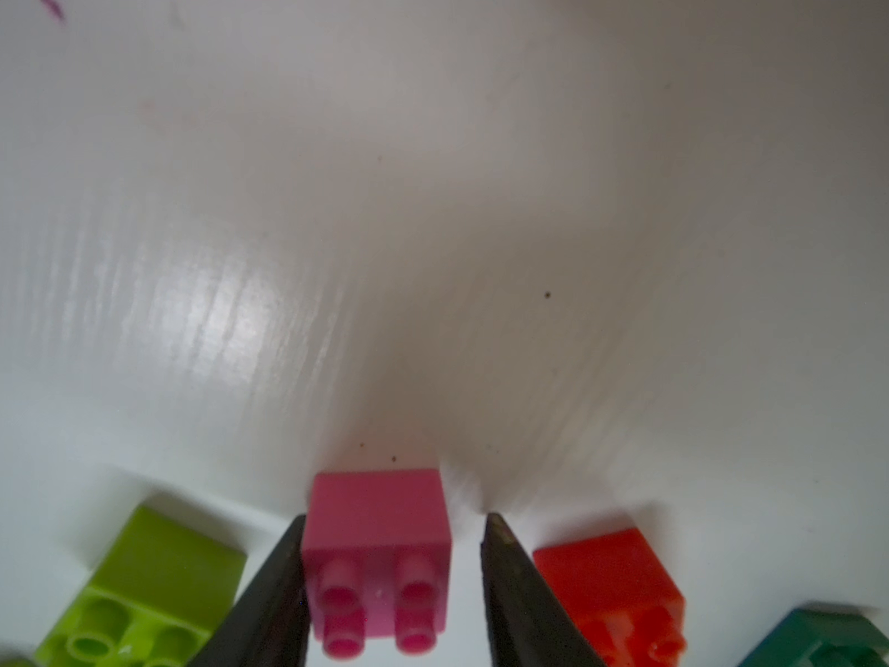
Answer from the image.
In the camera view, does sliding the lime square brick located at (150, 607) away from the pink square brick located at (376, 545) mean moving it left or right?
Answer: Left.
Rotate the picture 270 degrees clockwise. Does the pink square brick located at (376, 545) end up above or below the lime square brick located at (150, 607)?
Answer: Above.
